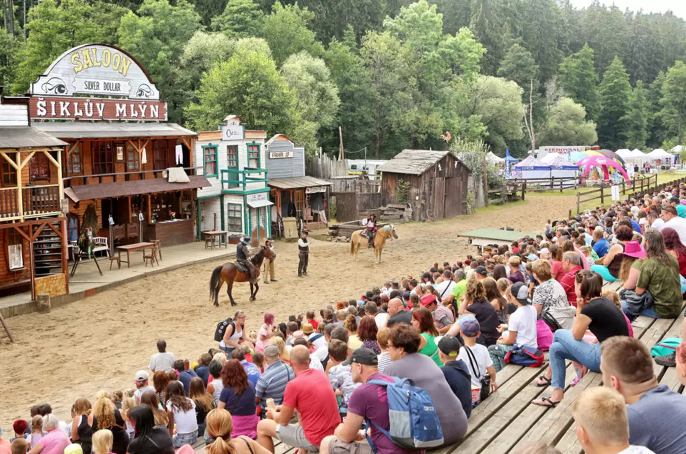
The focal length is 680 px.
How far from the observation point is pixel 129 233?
89.2 feet

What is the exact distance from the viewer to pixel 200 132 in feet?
96.8

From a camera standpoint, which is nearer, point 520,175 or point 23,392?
point 23,392

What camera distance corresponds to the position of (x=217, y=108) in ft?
119

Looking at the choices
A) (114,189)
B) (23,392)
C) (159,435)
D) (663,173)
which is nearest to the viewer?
(159,435)

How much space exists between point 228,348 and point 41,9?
127 feet

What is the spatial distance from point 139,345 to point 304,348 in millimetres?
10940

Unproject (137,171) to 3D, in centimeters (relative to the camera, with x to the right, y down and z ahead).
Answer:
(-801, -215, 2669)

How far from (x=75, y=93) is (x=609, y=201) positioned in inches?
1171

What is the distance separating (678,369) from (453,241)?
25.3 m

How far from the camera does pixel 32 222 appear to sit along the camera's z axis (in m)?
19.7

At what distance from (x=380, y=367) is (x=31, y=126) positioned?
18.7 metres

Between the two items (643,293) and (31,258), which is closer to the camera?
(643,293)

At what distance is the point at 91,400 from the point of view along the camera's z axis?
12.8 m

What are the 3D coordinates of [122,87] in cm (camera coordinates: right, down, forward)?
(-841, -533, 2616)

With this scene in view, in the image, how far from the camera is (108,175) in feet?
81.2

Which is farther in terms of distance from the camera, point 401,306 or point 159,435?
point 401,306

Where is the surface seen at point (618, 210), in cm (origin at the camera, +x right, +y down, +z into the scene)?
(952, -58, 2370)

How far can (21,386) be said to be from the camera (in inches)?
549

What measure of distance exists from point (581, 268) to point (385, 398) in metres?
5.77

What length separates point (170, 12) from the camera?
4875 cm

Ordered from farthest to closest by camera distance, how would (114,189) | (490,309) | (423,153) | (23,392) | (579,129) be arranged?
(579,129), (423,153), (114,189), (23,392), (490,309)

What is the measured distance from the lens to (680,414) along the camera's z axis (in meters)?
4.63
